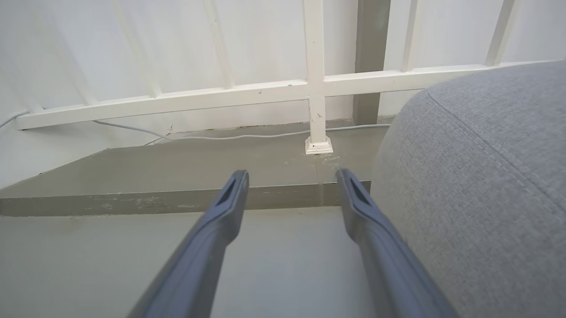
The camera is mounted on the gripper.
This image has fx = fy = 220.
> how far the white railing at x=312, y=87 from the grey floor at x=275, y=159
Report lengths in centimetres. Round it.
Roughly 21 centimetres.
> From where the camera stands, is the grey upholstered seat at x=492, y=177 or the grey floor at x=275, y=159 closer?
The nearer one is the grey upholstered seat.
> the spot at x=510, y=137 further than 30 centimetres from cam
no
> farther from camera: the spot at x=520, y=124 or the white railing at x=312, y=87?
The white railing at x=312, y=87 is farther.
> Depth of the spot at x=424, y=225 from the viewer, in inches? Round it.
That's 7 inches.
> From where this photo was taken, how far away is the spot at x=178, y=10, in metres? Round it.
The spot at x=178, y=10 sits about 0.65 metres away.
